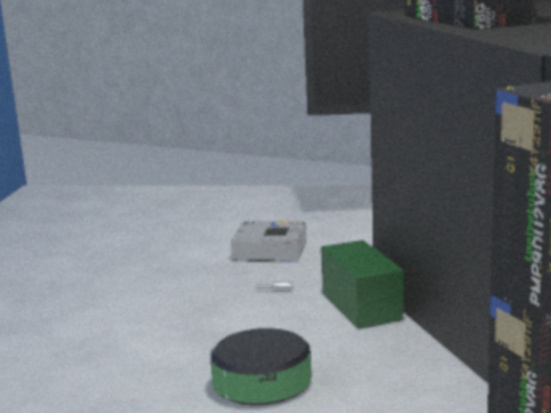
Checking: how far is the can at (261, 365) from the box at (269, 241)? 13.0 inches
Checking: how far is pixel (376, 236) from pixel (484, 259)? 8.9 inches
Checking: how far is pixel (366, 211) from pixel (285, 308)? 12.9 inches
